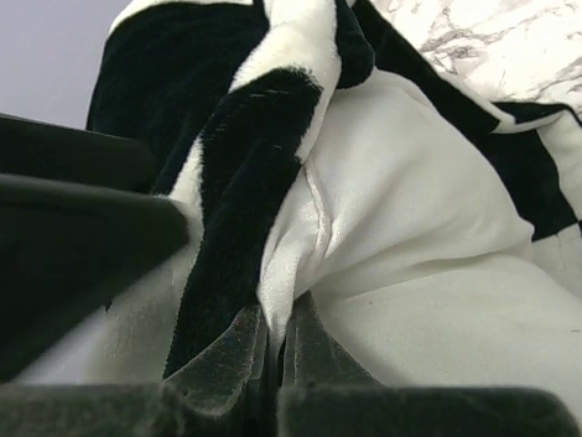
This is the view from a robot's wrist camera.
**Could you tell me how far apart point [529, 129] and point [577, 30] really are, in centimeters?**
around 13.2 cm

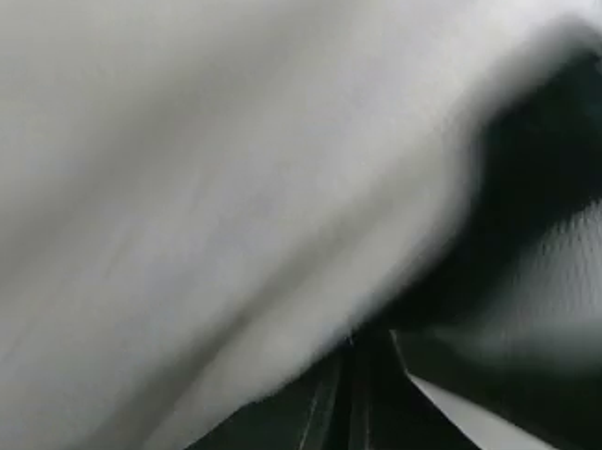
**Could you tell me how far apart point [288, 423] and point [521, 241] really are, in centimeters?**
around 6.2 cm

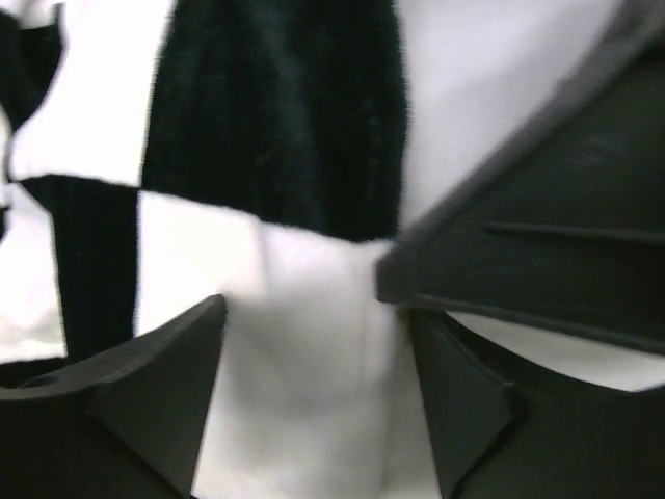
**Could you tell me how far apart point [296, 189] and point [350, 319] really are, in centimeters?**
around 4.7 cm

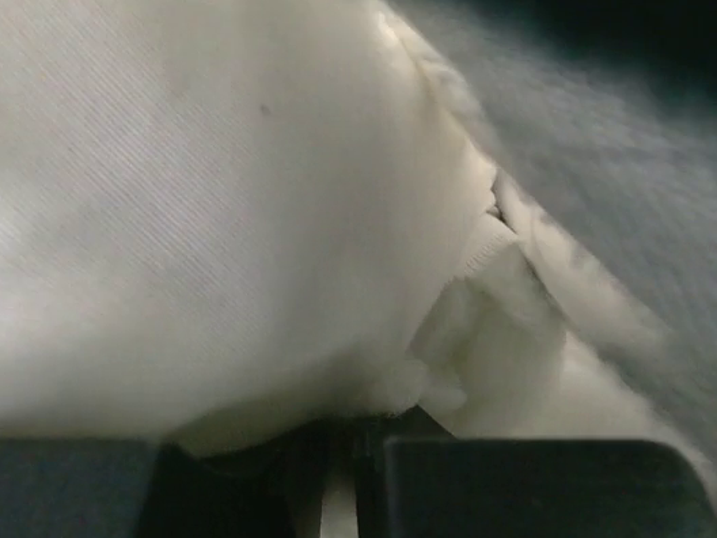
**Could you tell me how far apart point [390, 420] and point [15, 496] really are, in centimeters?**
around 6.4 cm

